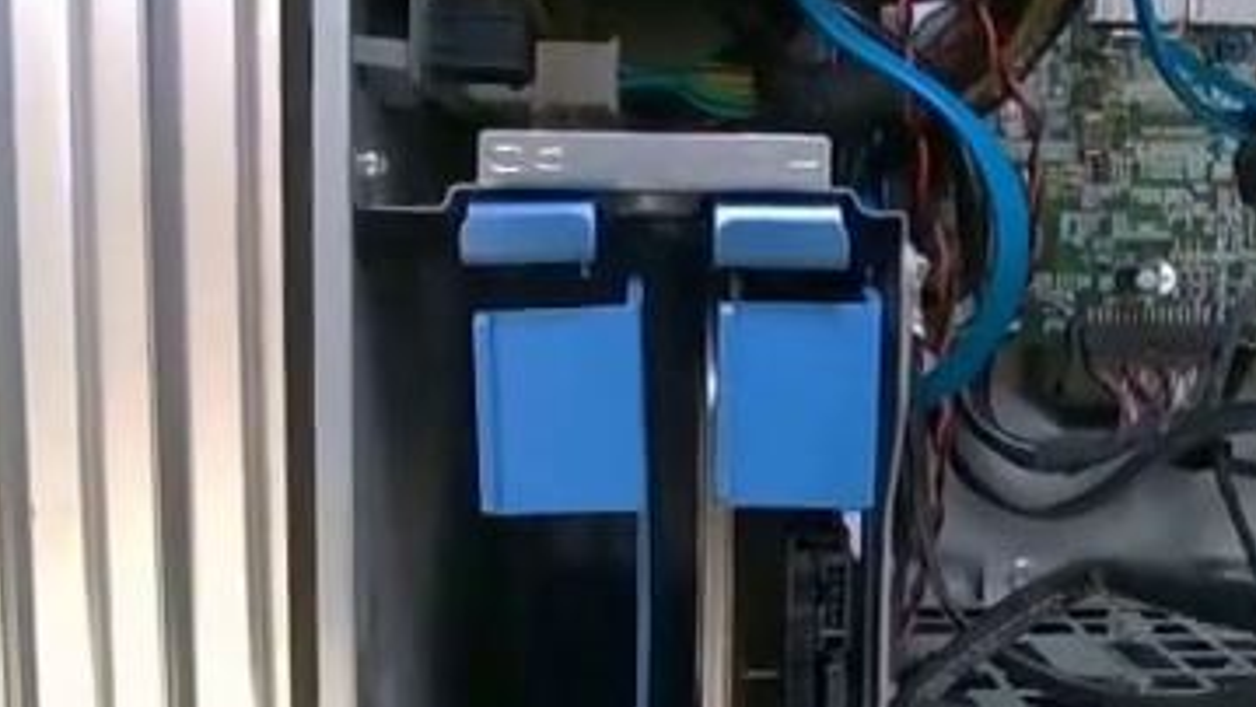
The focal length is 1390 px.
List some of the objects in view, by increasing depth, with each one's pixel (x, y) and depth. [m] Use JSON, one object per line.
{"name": "multicolored wire bundle", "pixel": [718, 92], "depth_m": 0.248}
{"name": "black cable", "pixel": [1061, 453], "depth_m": 0.310}

